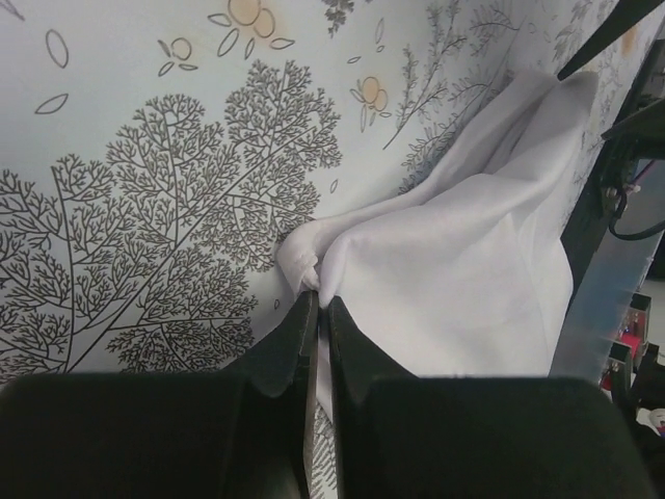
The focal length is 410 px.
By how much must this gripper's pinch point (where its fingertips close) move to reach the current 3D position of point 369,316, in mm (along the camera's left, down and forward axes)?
(-21, 9, 27)

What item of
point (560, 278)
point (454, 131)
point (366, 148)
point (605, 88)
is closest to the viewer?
point (366, 148)

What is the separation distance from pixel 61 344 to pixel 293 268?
2.90 inches

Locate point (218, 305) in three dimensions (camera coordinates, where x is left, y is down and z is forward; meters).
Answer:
(0.035, 0.017, 0.136)

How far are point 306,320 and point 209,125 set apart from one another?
0.207ft

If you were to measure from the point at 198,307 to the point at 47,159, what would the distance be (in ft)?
0.194

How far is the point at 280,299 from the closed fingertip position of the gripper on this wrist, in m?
0.016

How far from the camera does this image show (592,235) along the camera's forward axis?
443mm

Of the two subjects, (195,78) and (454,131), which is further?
(454,131)

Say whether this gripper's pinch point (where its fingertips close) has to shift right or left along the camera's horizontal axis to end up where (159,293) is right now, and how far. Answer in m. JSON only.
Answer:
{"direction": "left", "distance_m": 0.048}

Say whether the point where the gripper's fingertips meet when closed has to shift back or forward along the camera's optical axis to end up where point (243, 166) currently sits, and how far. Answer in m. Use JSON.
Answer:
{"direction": "back", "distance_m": 0.020}

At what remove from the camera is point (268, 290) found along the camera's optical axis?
0.149 metres

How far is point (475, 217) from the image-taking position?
178 millimetres

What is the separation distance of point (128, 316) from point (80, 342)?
0.53 inches

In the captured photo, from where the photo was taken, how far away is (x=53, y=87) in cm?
9.2

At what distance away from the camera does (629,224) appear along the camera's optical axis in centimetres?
53.7

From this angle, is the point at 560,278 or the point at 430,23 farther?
the point at 560,278

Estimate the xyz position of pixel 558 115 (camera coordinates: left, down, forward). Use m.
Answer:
(-0.121, -0.071, 0.208)

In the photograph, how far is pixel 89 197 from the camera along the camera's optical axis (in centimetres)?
10.2

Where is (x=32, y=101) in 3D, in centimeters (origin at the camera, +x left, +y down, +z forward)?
(6.5, -3.4, 9.0)

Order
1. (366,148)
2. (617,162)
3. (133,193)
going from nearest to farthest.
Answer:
(133,193)
(366,148)
(617,162)

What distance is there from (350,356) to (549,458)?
0.060 metres

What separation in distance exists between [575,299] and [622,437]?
1.651 feet

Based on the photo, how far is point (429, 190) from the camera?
0.643ft

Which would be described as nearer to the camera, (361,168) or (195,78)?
(195,78)

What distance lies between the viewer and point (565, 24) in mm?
268

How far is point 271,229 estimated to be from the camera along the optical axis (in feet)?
0.470
